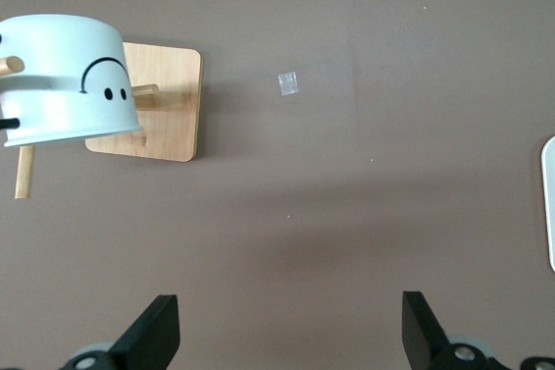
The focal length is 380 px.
the cup at <70, 80> left-right offset from the gripper axis - left: 7 in
the cup at <70, 80> ahead of fingertips along the gripper's axis - 5 in
the cup at <70, 80> vertical displacement from TCP boresight, wrist camera - up: 4 in
